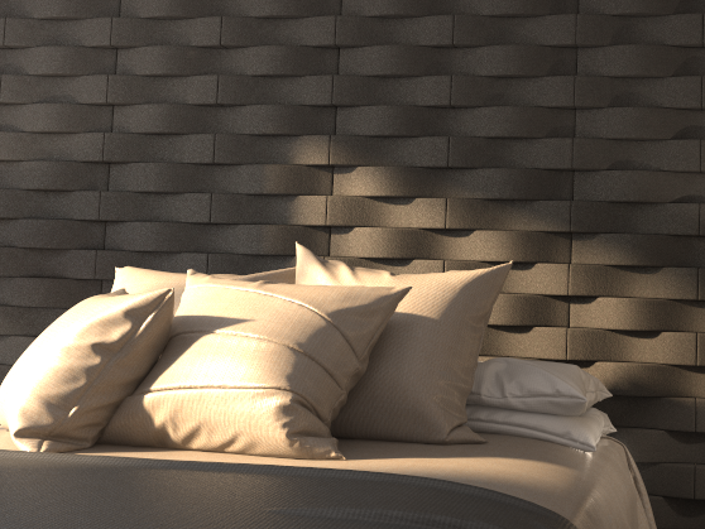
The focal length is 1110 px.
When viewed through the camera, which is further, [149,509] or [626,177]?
[626,177]

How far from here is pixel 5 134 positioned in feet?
13.3

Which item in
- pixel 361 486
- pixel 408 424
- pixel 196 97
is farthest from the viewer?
pixel 196 97

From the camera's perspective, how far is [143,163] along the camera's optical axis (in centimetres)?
388

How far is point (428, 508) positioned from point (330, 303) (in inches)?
33.4

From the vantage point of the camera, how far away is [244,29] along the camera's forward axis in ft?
12.4

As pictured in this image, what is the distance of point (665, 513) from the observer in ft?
10.9

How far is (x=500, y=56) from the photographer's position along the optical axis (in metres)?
3.50

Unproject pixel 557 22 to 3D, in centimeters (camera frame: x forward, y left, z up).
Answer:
(346, -65, 77)

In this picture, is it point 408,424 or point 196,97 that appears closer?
point 408,424

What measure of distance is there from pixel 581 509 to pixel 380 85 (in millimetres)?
1759

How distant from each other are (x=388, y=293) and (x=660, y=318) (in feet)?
3.29

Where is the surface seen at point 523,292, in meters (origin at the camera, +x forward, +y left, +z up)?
(3.49, -0.54, -0.09)

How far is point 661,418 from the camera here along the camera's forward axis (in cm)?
334

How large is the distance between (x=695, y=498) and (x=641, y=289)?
65cm

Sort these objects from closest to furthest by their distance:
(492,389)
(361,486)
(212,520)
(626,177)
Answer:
(212,520)
(361,486)
(492,389)
(626,177)

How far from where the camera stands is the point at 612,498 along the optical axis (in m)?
2.66

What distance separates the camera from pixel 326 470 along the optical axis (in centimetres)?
224

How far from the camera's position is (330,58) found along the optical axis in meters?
3.73

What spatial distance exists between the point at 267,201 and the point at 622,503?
1.61 meters

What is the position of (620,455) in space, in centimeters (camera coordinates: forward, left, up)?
(317, -77, -55)

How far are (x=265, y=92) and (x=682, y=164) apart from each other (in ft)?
4.62

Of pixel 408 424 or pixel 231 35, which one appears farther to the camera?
pixel 231 35
